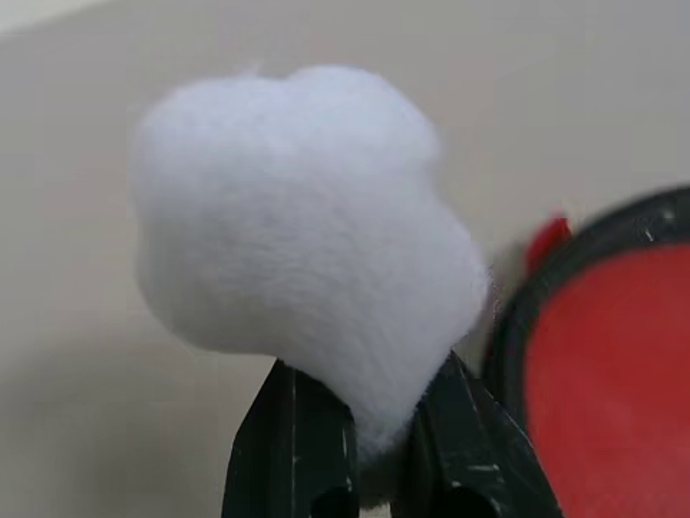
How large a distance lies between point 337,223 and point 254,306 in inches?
0.53

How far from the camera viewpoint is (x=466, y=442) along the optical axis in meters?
0.06

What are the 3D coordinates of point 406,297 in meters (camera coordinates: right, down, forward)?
(0.007, 0.005, 0.066)

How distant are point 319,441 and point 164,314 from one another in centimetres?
2.6

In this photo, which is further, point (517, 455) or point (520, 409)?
point (520, 409)

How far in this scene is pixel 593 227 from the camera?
18.7 centimetres

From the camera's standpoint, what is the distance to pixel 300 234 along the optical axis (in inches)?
2.46

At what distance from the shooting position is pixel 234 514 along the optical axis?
0.06m

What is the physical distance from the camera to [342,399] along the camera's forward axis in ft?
0.22

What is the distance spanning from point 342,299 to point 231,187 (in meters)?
0.02

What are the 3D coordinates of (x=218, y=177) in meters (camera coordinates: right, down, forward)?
(-0.014, -0.009, 0.063)

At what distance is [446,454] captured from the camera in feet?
0.20

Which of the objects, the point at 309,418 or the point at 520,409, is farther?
the point at 520,409

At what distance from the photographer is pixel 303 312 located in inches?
2.53

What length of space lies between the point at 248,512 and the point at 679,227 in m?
0.18

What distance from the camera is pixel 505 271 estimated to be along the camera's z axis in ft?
0.62

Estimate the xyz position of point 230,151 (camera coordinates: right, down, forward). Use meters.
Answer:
(-0.013, -0.012, 0.064)

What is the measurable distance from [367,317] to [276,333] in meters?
0.01

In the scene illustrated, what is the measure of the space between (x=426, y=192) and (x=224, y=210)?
0.085 feet

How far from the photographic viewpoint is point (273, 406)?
0.07 metres
